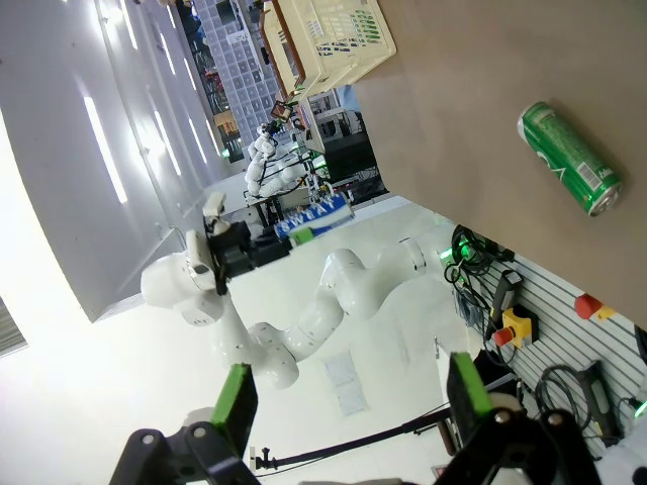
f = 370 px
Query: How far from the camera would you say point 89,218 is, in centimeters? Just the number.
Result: 229.6
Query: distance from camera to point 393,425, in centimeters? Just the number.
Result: 256.1
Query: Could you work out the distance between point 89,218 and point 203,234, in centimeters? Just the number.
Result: 227.8
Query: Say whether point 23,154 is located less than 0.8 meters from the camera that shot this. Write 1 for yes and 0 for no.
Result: 0
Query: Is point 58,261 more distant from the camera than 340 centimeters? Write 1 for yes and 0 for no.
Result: 0
